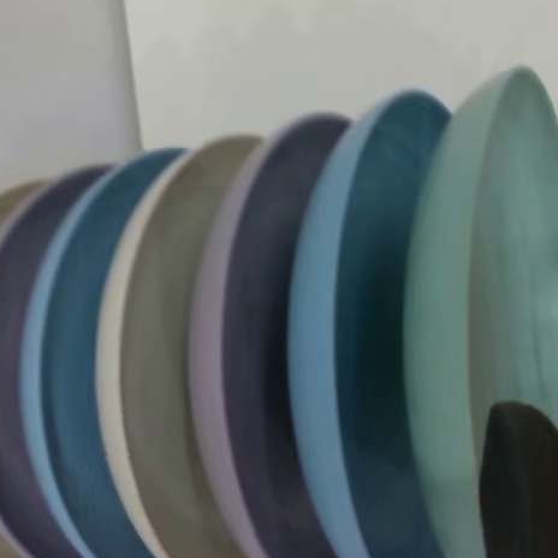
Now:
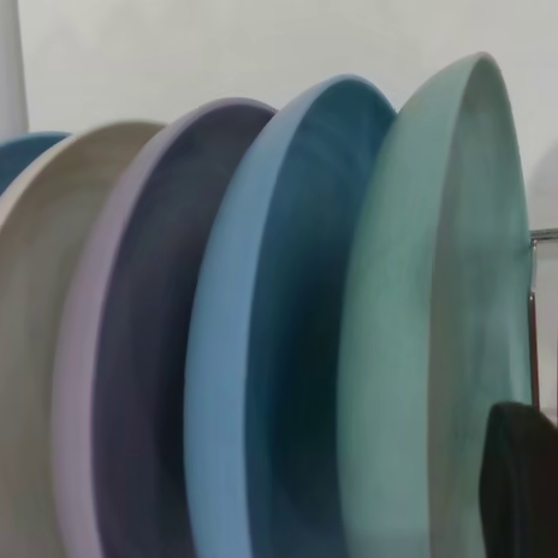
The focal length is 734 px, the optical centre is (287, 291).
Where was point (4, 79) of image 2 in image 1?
[123, 99]
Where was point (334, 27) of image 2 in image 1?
[408, 40]
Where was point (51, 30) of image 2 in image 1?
[162, 55]
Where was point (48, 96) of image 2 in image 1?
[161, 112]
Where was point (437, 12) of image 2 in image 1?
[499, 23]
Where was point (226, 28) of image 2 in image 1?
[313, 46]
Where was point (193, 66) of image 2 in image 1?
[284, 81]
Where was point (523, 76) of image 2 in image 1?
out of view
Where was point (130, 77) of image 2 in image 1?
[230, 92]
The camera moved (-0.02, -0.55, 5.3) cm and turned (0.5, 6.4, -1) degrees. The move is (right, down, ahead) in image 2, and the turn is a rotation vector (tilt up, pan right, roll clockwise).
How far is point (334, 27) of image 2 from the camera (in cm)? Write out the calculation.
Match in image 1: (408, 40)
Lens distortion: small
Without the rotation = (408, 40) rotated by (-0.5, -6.4, 1) degrees = (329, 52)
Disparity in y = 52 - 27 = 25 px
Pixels from centre = 52 - 291 = -239 px
Depth = (focal length * move down - pixels from centre * move ahead) / disparity = (734 * (-0.55) - (-239) * 5.3) / 25 = (-403.7 - (-1266.7)) / 25 = 863 / 25 = 34.5 cm
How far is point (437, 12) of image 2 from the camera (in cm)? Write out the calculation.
Match in image 1: (499, 23)
Lens distortion: small
Without the rotation = (499, 23) rotated by (-0.5, -6.4, 1) degrees = (417, 40)
Disparity in y = 40 - 12 = 28 px
Pixels from centre = 40 - 291 = -251 px
Depth = (focal length * move down - pixels from centre * move ahead) / disparity = (734 * (-0.55) - (-251) * 5.3) / 28 = (-403.7 - (-1330.3)) / 28 = 926.6 / 28 = 33.1 cm
